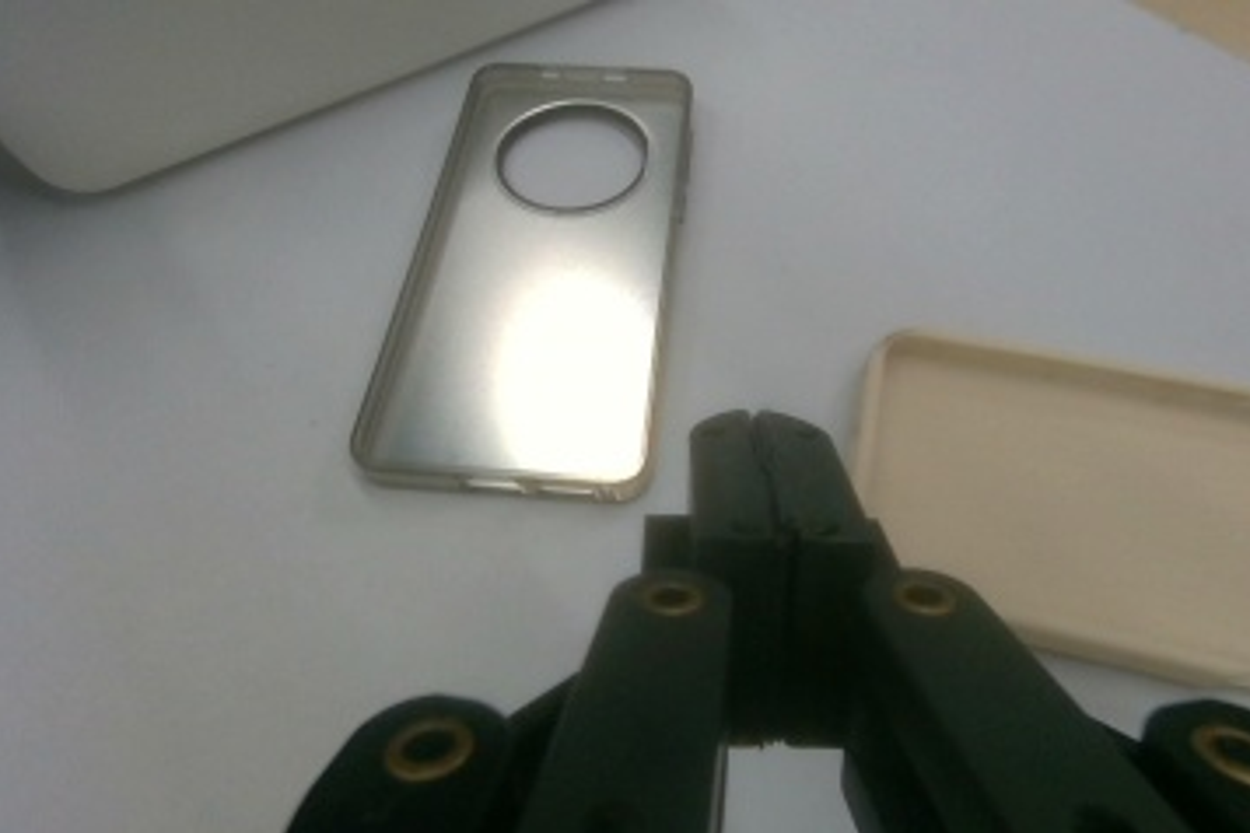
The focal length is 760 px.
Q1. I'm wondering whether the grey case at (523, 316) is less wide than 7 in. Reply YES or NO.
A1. YES

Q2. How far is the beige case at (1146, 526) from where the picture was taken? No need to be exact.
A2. Estimated at 7 in.

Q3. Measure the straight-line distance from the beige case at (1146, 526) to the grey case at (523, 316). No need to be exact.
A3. It comes to 7 in.

